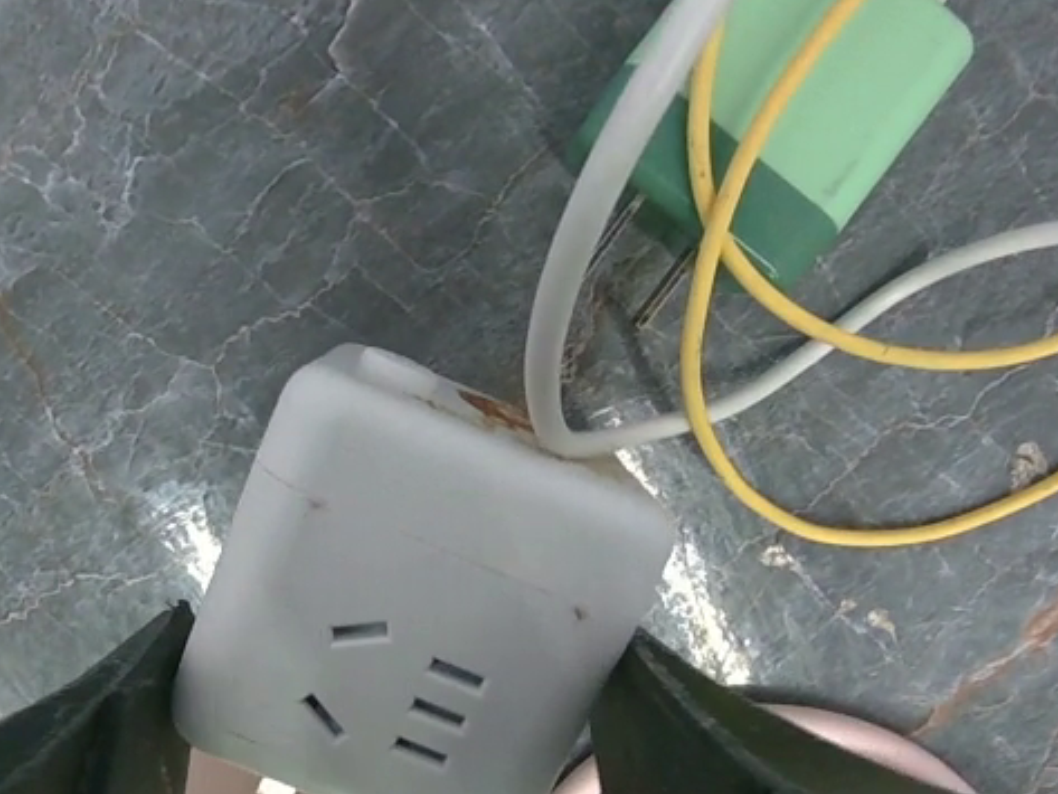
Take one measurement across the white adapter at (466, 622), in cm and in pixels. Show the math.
Actual span ≈ 5.4 cm
Edges: (234, 526), (602, 678)
Span in the image = √((602 − 234)² + (678 − 526)²) = 398 px
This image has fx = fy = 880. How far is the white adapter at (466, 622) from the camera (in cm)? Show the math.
Depth = focal length × actual span / span in the image = 880 × 5.4 / 398 = 11.9 cm
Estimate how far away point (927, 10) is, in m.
0.12
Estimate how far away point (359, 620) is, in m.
0.12
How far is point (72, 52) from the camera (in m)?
0.15
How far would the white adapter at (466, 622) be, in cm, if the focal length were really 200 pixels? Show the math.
Depth = focal length × actual span / span in the image = 200 × 5.4 / 398 = 2.7 cm
